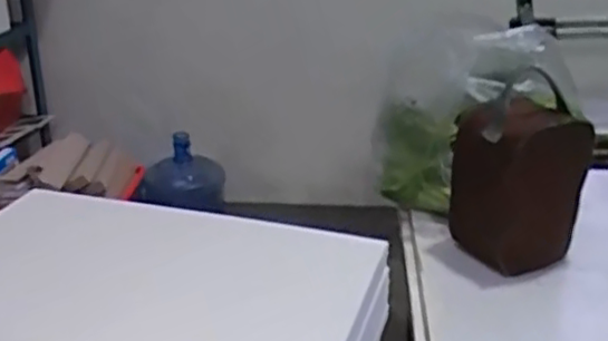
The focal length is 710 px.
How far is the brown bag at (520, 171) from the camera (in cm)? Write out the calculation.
Endpoints: (542, 69), (493, 270)
True size ≈ 25.6 cm
Apparent size = √((542 - 493)² + (270 - 69)²) = 207 px
Distance = focal length × true size / apparent size = 710 × 25.6 / 207 = 87.8 cm
